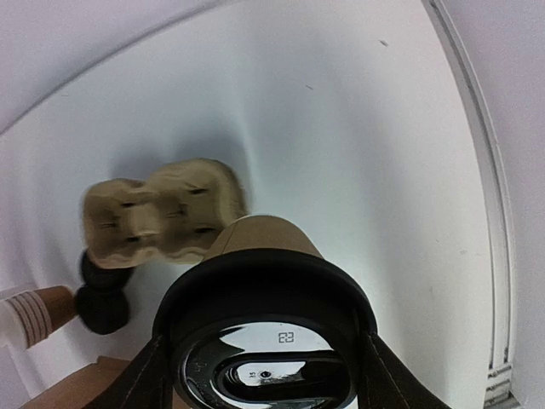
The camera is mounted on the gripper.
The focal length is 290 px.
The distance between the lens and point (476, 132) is 31.0 cm.
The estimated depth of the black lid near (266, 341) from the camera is 8.2 cm.
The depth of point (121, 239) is 35.0 cm.
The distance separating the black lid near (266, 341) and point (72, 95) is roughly 54.2 cm.
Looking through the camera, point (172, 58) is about 37.8 cm away.
